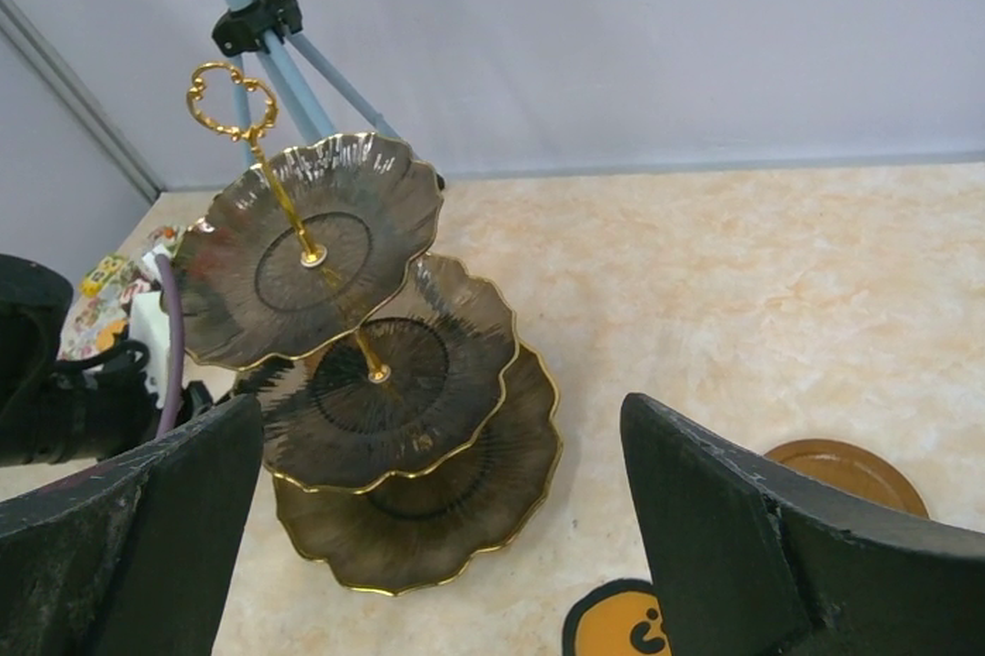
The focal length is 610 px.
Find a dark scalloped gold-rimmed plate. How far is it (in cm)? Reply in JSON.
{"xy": [397, 536], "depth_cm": 47.4}
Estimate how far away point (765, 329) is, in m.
0.51
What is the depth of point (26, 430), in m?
0.33
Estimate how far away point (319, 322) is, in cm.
31.5
